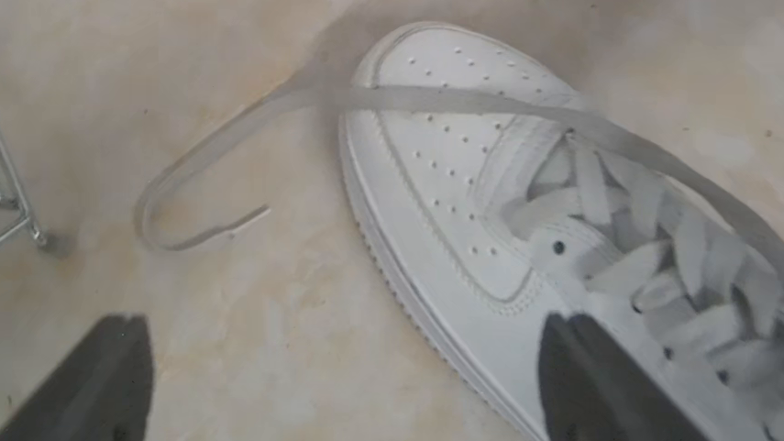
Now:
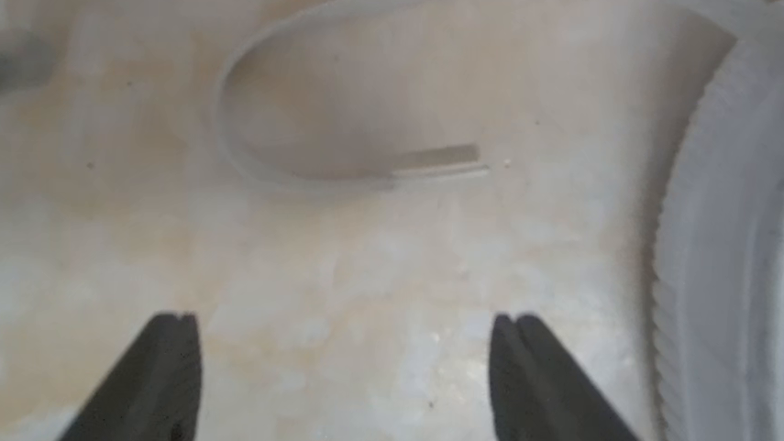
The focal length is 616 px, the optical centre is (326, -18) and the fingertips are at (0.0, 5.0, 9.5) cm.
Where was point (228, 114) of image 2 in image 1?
[153, 237]
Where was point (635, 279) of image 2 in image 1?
[357, 237]
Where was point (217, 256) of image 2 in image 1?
[165, 310]
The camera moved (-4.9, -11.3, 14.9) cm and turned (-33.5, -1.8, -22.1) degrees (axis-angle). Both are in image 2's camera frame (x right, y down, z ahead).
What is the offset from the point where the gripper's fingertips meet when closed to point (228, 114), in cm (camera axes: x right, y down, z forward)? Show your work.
Match in image 1: (153, 237)
Lens distortion: small, but non-square pixels can throw off triangulation
Depth ≈ 12.0 cm
Right of the camera ≈ -1.9 cm
Down from the camera ≈ 2.4 cm
From the fingertips = (right, down, depth) - fingertips = (-1.9, 2.4, 12.0) - (0.0, 5.0, 9.5) = (-1.9, -2.6, 2.5) cm
Would closing now pinch that exact spot? no
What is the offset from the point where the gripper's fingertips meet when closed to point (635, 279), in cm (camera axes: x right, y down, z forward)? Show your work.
Match in image 1: (357, 237)
Lens distortion: small
Corrected for the turn = (357, 237) rotated by (33.5, 1.8, 22.1) degrees = (349, -132)
Parallax in y = -132 - 279 = -411 px
Pixels from centre = -132 - (-18) = -114 px
Depth = (focal length · move down - pixels from centre · move ahead) / parallax = (616 · (-11.3) - (-114) · 14.9) / (-411) = (-6960.8 - (-1698.6)) / (-411) = -5262.2 / (-411) = 12.8 cm
Right of the camera ≈ 6.4 cm
Down from the camera ≈ 5.7 cm
From the fingertips = (right, down, depth) - fingertips = (6.4, 5.7, 12.8) - (0.0, 5.0, 9.5) = (6.4, 0.7, 3.3) cm
Would closing now pinch that exact spot? no
